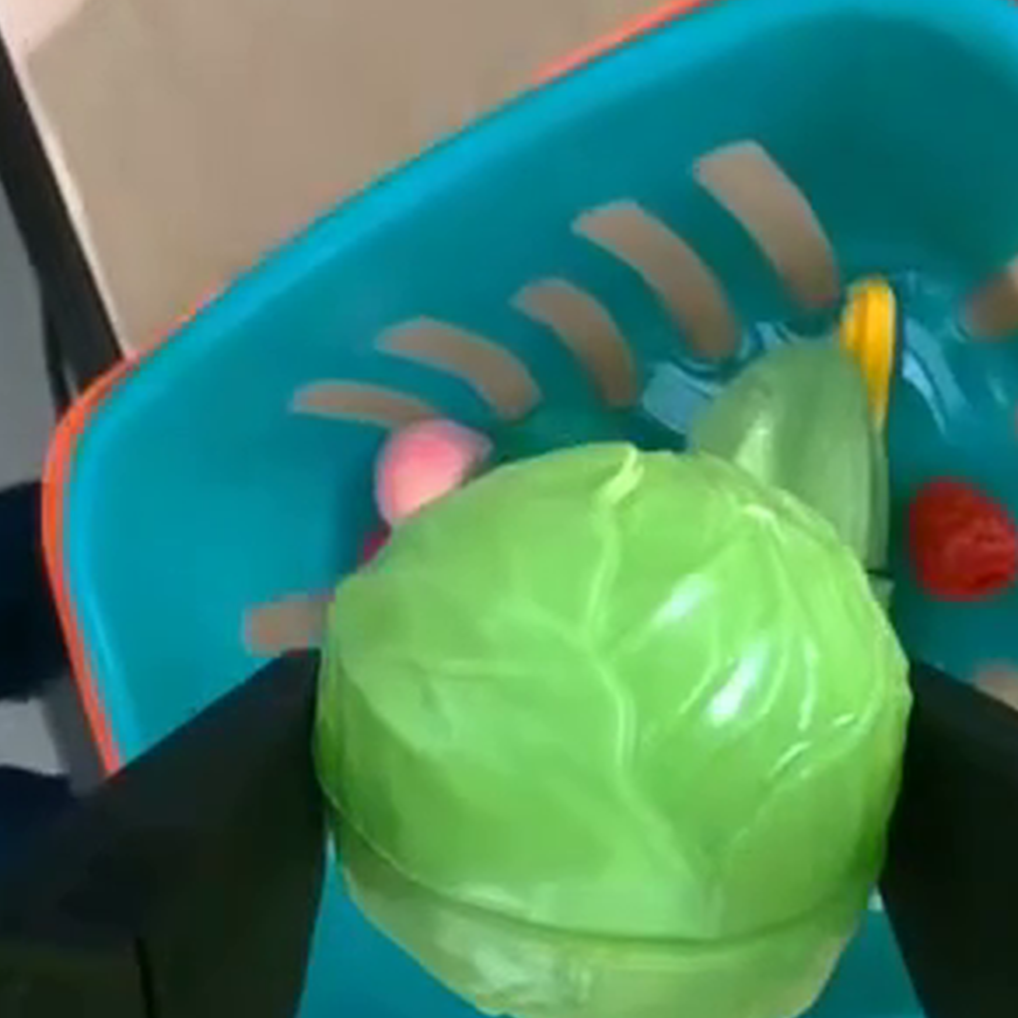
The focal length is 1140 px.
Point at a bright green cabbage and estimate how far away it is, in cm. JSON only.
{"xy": [620, 694], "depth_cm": 8.1}
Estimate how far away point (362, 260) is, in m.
0.208
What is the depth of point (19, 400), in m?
1.507
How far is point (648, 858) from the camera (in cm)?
8.0
